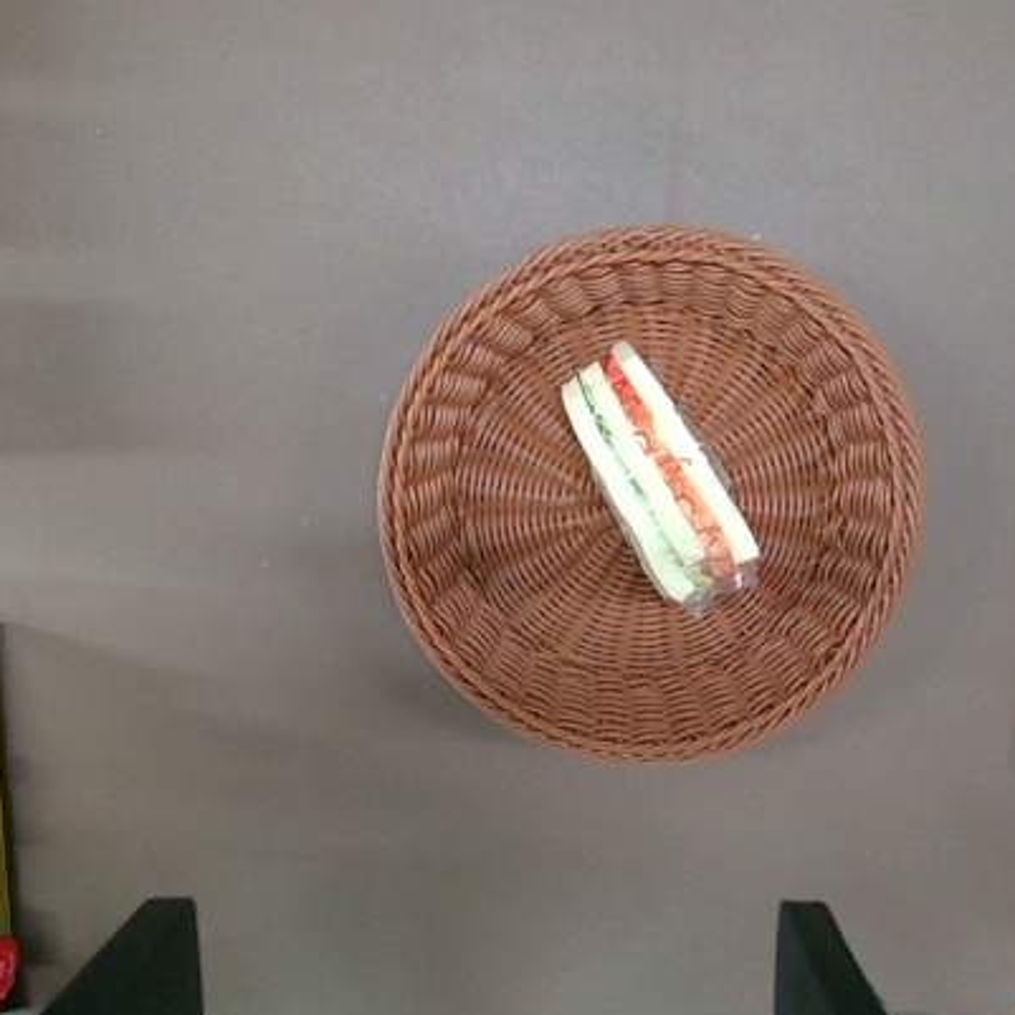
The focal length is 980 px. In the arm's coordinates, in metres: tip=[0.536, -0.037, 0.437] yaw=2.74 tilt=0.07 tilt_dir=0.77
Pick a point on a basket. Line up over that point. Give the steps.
Basket: at (525, 593)
Spot straight below the gripper: (563, 522)
Offset right in the image: about -0.023 m
Offset up in the image: about -0.042 m
Image right, in the arm's axes = (cos(yaw), sin(yaw)) = (cos(2.74), sin(2.74)) = (-0.920, 0.391)
Image up, in the arm's axes = (-sin(yaw), cos(yaw)) = (-0.391, -0.920)
Move = offset right * image right + offset up * image up = -0.023 * (-0.920, 0.391) + (-0.042) * (-0.391, -0.920) = (0.038, 0.030) m
New position = tip + move = (0.536, -0.037) + (0.038, 0.030) = (0.574, -0.007) m
Distance to move = sqrt(0.038^2 + 0.030^2) = 0.048 m
Lined up before moving (within 0.02 m)? 0.048 >= 0.02, so no
